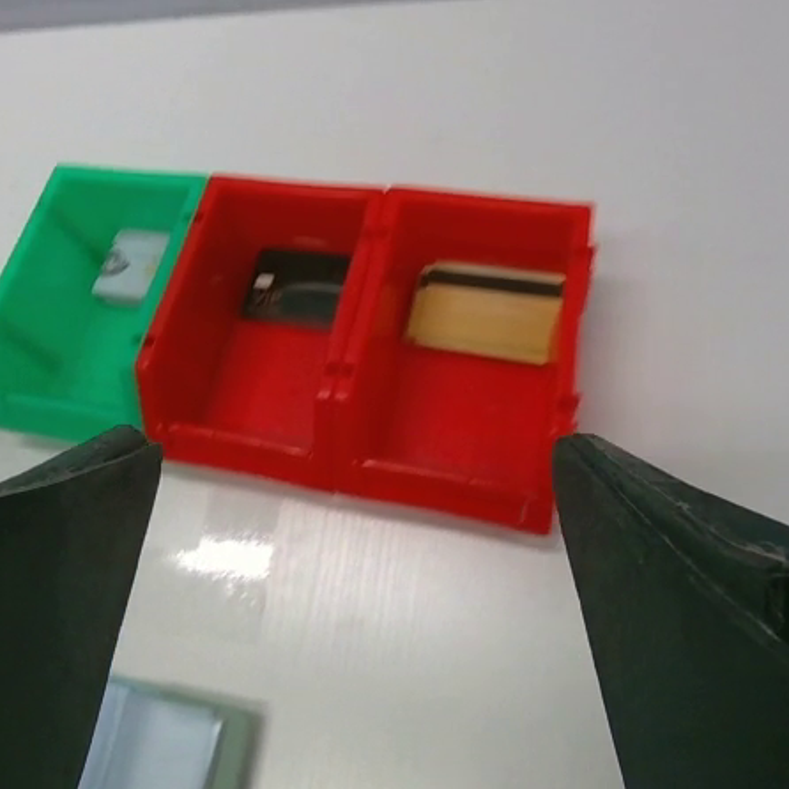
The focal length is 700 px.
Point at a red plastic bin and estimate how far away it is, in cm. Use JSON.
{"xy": [441, 430], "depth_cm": 41.9}
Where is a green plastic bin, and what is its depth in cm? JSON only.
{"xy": [55, 347], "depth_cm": 48.4}
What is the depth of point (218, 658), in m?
0.395
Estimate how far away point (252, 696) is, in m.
0.383
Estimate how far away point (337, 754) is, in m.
0.362
